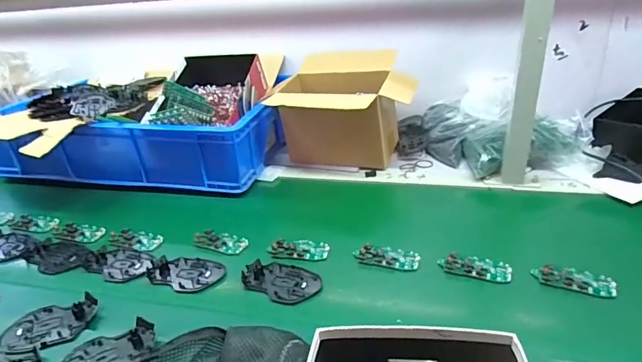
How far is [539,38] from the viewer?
693 mm

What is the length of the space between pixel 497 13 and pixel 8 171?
1137 millimetres

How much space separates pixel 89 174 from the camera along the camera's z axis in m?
0.945

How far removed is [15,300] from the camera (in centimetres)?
62.5

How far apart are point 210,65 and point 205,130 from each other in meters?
0.269

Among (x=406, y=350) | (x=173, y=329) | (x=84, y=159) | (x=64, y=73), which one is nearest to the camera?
(x=406, y=350)

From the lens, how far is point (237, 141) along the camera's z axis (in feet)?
2.688

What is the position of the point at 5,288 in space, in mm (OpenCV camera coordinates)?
(-476, 163, 656)

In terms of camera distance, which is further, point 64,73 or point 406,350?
point 64,73

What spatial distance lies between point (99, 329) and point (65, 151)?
508 millimetres

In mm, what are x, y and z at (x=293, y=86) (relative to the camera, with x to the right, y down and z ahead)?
(-65, -221, 1011)

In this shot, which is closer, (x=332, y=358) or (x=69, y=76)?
(x=332, y=358)

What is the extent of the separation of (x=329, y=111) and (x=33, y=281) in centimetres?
56.8

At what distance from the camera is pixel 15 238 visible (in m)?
0.775

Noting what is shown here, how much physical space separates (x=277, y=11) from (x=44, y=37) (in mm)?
598

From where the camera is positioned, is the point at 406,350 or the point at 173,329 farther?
the point at 173,329

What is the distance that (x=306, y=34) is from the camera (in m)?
1.188

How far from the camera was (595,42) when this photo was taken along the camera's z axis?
910 millimetres

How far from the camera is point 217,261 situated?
0.681 m

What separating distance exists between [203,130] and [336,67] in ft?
1.146

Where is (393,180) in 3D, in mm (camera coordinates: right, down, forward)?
(148, -2, 883)

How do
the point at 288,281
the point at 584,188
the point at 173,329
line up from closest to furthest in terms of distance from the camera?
1. the point at 173,329
2. the point at 288,281
3. the point at 584,188

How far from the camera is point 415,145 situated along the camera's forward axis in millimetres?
955
